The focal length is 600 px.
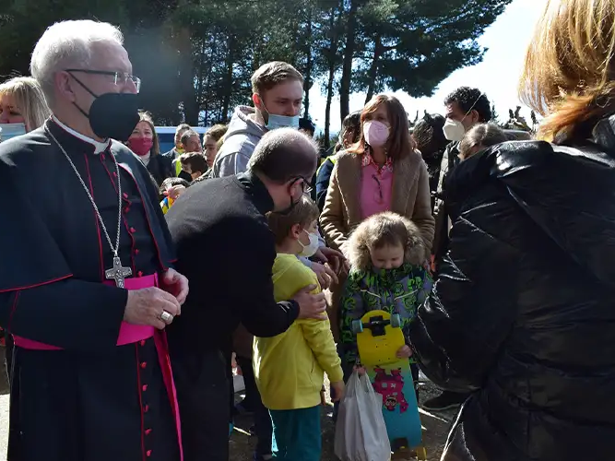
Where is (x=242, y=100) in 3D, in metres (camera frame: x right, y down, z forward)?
(-2.73, -5.43, 24.96)

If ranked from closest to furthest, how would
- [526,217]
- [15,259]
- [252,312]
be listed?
[526,217]
[15,259]
[252,312]

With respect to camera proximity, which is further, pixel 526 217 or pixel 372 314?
pixel 372 314

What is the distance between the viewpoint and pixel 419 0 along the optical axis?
2291cm

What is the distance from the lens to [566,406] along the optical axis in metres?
1.21

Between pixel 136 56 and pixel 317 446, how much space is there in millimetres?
21428

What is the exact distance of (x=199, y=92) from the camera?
80.4 feet

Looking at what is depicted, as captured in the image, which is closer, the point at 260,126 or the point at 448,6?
the point at 260,126

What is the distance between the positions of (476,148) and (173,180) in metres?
2.34

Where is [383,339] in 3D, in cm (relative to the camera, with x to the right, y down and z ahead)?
(38, 56, 308)

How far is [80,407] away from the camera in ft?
5.24

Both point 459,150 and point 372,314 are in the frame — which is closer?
point 372,314

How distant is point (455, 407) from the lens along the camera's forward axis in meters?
3.91

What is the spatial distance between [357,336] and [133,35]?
21.4m

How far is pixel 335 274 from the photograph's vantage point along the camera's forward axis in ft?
9.74

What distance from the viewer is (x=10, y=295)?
58.6 inches

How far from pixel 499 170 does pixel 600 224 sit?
8.3 inches

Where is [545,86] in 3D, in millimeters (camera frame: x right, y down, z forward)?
(537, -326, 1375)

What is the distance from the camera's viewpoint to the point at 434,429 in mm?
3627

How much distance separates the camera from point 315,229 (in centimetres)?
305

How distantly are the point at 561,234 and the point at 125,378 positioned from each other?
1209 mm

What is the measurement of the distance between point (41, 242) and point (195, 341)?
0.66m

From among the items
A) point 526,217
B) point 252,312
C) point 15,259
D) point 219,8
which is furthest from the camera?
point 219,8
